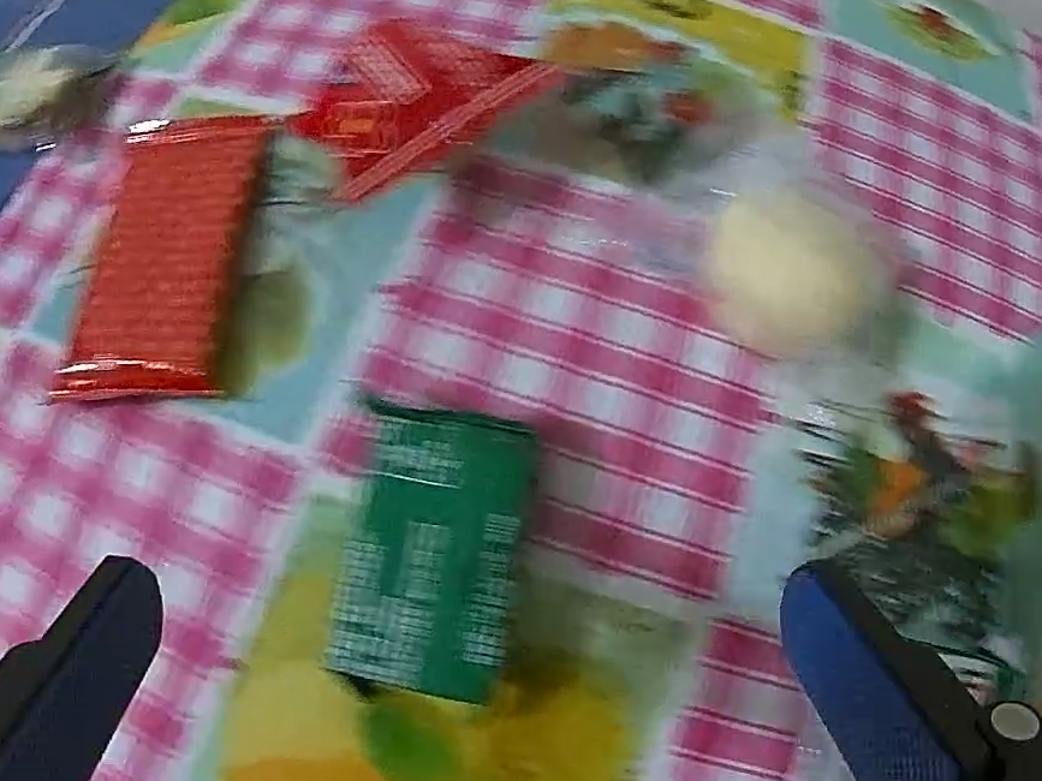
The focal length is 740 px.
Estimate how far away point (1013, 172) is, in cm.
24.7
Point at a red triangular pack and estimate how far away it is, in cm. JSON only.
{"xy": [424, 102], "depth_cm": 21.0}
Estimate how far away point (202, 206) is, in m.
0.238
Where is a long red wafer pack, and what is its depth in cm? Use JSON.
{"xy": [167, 258], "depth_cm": 22.7}
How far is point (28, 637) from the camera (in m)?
0.183
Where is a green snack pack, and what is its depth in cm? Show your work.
Location: (436, 550)
Endpoints: (348, 538), (516, 570)
Apparent size = √((516 - 348)² + (570 - 538)²) = 171 px
Actual size ≈ 4.1 cm
Distance = focal length · actual size / apparent size = 740 · 4.1 / 171 = 17.7 cm
